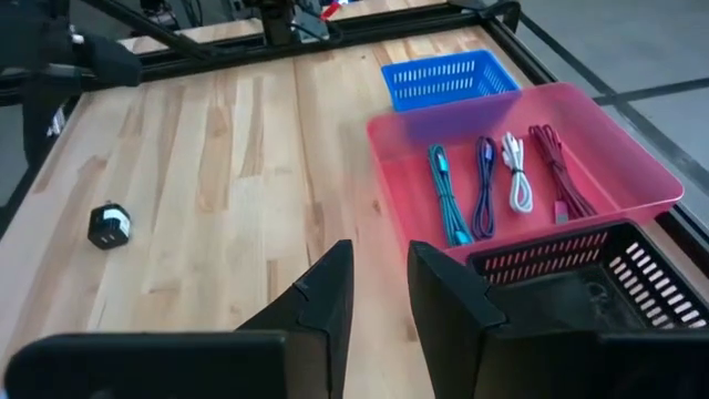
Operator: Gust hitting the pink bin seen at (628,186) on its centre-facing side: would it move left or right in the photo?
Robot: right
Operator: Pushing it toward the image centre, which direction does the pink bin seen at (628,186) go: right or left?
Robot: left
